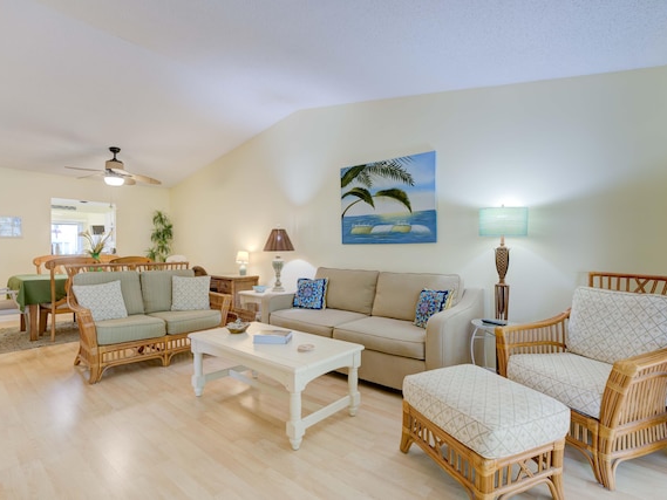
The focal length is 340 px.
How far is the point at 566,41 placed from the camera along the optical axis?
2120 mm

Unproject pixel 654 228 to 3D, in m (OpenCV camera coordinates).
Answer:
(2.28, -0.15, 2.31)

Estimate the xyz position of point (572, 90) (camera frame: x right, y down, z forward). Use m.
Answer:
(1.88, -1.25, 2.59)

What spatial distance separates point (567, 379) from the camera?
1.77 m

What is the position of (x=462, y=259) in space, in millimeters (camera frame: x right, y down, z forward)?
(1231, 90, 3170)

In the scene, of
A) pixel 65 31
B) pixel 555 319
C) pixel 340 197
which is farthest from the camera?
pixel 340 197

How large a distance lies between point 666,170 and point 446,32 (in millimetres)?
1807

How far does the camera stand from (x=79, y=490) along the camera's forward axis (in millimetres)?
1660

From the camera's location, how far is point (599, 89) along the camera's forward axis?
2.48 metres

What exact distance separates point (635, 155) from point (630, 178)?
17cm

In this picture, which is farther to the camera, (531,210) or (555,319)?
(531,210)

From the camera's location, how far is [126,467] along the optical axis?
1819mm

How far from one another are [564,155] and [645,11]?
1.03 metres

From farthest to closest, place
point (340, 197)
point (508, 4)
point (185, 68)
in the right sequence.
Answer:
point (340, 197) → point (185, 68) → point (508, 4)

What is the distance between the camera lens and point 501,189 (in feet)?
9.63

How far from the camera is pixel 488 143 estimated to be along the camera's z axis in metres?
3.00

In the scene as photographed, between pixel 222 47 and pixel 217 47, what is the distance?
41mm

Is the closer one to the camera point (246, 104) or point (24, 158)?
point (246, 104)

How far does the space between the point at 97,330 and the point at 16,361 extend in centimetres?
139

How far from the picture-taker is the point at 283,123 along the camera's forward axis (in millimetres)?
4722

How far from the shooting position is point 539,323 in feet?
7.21

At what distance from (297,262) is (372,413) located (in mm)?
2532

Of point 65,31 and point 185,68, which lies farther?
point 185,68
